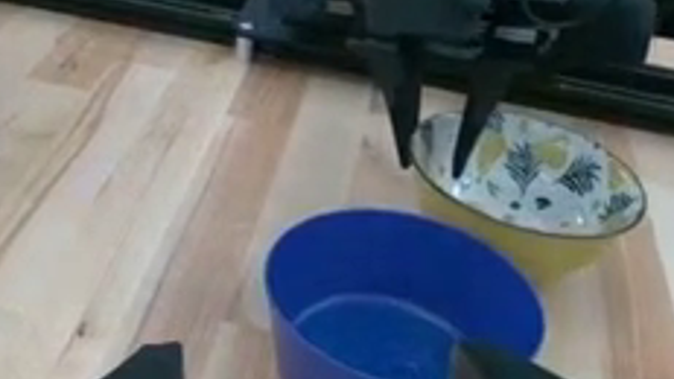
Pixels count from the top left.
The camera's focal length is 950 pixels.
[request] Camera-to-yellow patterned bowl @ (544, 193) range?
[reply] 0.526 m
